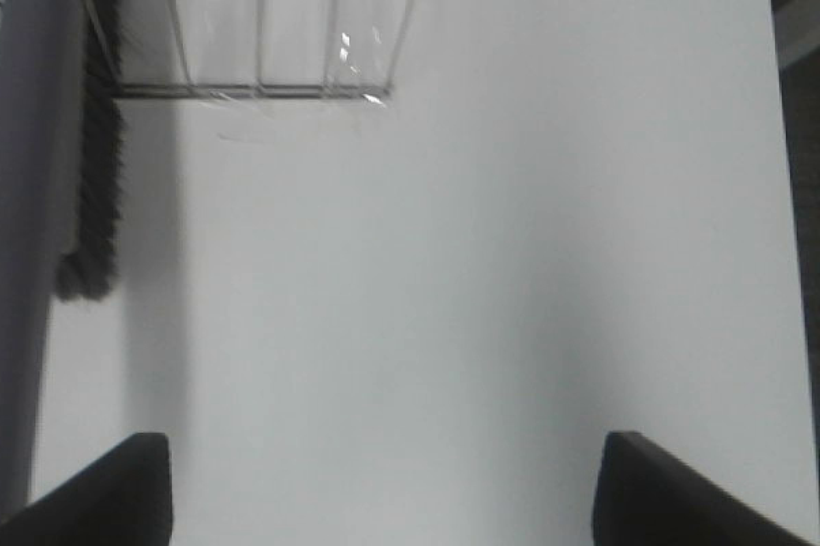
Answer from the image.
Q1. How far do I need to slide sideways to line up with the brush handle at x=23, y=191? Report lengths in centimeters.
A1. left 12.3

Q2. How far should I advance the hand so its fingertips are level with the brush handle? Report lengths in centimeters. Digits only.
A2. 14.0

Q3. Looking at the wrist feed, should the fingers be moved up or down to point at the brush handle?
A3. up

